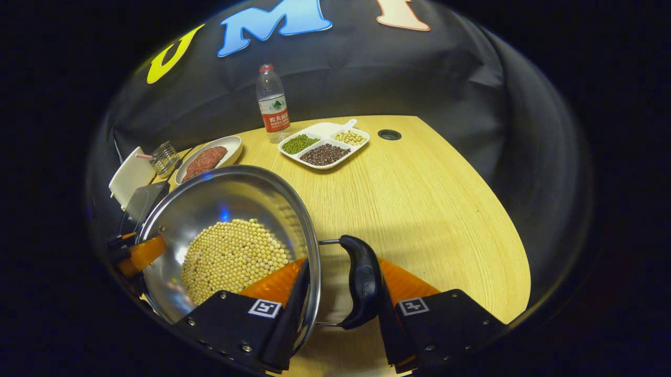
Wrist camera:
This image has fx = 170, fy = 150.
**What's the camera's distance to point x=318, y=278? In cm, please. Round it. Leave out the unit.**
10

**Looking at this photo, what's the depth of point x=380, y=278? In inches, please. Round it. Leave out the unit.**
4

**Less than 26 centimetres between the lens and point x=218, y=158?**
no

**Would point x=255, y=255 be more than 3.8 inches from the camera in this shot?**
yes

